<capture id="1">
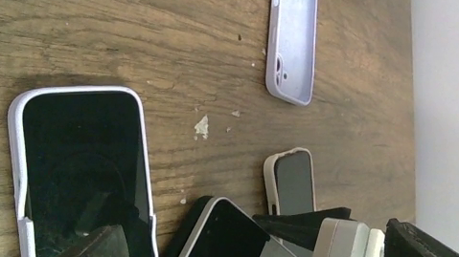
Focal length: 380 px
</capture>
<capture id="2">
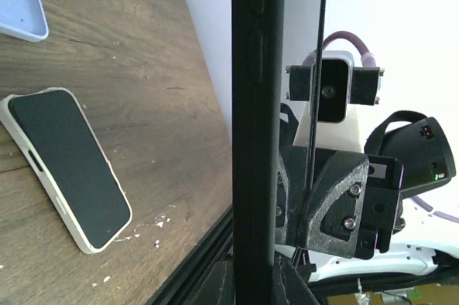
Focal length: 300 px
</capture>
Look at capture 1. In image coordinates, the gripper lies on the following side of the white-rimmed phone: right.
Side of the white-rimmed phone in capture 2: left.
